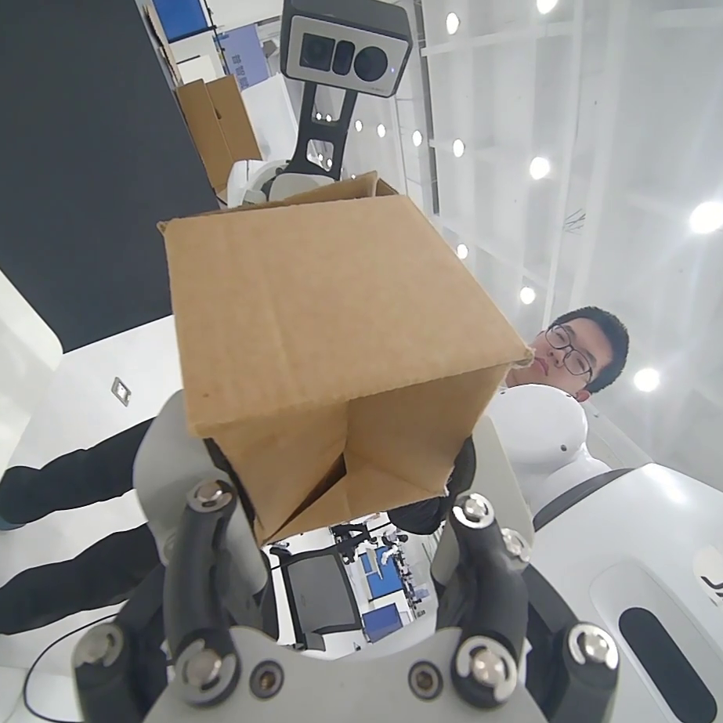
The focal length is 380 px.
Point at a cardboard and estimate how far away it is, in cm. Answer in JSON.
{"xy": [344, 353], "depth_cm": 8.4}
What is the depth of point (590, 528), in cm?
27.8
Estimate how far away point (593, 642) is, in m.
0.071
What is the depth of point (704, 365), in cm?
326.1
